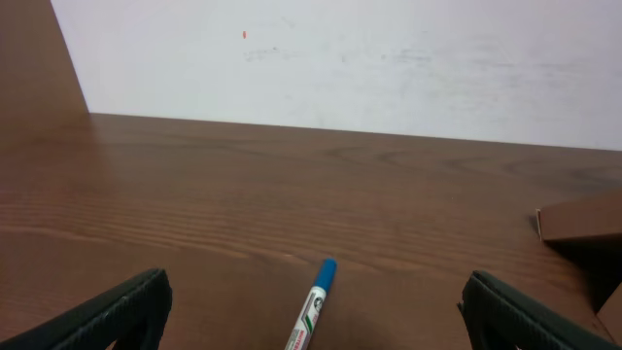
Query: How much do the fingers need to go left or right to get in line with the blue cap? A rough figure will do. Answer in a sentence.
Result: The horizontal offset in the image from the tool tip to the blue cap is 0.01 meters to the right.
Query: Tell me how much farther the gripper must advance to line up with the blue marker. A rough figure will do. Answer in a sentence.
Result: Projected onto the approach axis, the distance from the fingertips to the blue marker comes to 0.11 meters.
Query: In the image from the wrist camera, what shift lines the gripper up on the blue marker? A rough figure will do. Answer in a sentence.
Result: The sideways and vertical offset from the gripper's axis to the blue marker is 0.00 meters to the left and 0.14 meters down.
